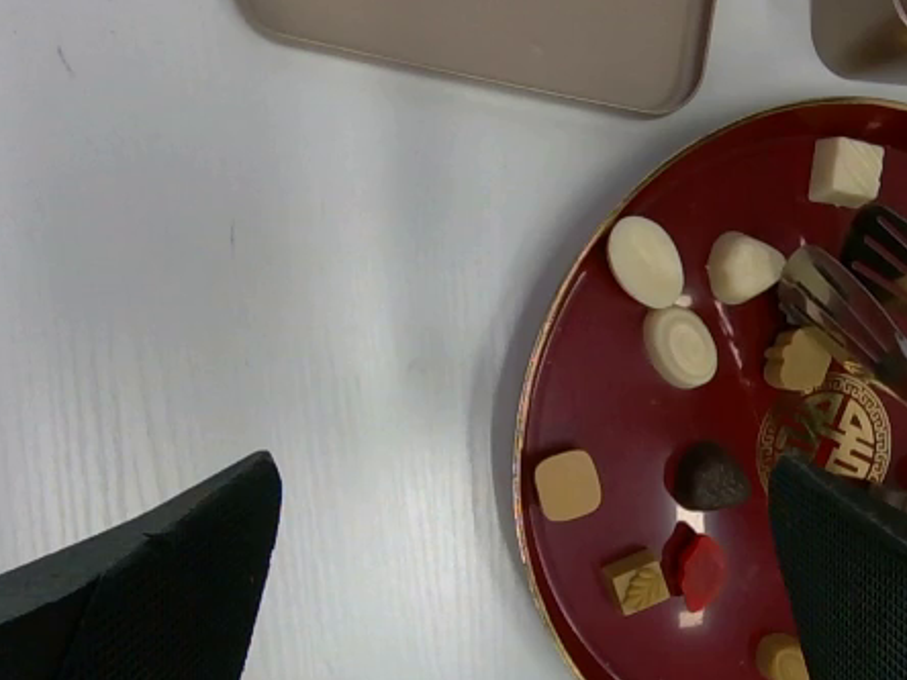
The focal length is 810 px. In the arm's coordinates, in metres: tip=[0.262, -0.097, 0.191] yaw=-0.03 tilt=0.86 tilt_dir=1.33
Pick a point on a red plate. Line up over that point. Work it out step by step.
Red plate: pixel (673, 670)
Going straight down, the gripper lands at: (422, 407)
Error right in the image ≈ 0.109 m
Error up in the image ≈ -0.120 m
Image right, in the arm's axes = (cos(yaw), sin(yaw)) = (cos(-0.03), sin(-0.03)) = (1.000, -0.030)
Image up, in the arm's axes = (-sin(yaw), cos(yaw)) = (0.030, 1.000)
Move = error right · image right + error up · image up = 0.109 · (1.000, -0.030) + (-0.120) · (0.030, 1.000) = (0.105, -0.123) m
Goal = tip + move = (0.262, -0.097) + (0.105, -0.123) = (0.367, -0.220) m
Length of the move = √(0.105² + (-0.123)²) = 0.162 m
Lined up before moving (within 0.02 m)? 0.162 ≥ 0.02, so no
